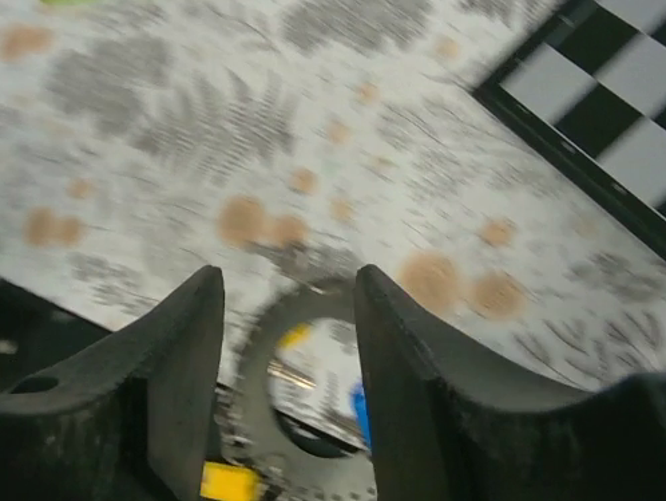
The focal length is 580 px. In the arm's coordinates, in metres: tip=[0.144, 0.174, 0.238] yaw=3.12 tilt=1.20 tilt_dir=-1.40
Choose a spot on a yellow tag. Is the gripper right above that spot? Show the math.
Yellow tag: pixel (229, 485)
Spot straight below the gripper: (464, 333)
Error right in the image: about -0.158 m
Error up in the image: about -0.094 m
Image right, in the arm's axes = (cos(yaw), sin(yaw)) = (cos(3.12), sin(3.12)) = (-1.000, 0.022)
Image up, in the arm's axes = (-sin(yaw), cos(yaw)) = (-0.022, -1.000)
Move = error right * image right + error up * image up = -0.158 * (-1.000, 0.022) + (-0.094) * (-0.022, -1.000) = (0.160, 0.091) m
Target = tip + move = (0.144, 0.174) + (0.160, 0.091) = (0.304, 0.265) m
Distance to move = sqrt(0.160^2 + 0.091^2) = 0.184 m
Lined up (within 0.02 m)? 0.184 >= 0.02, so no
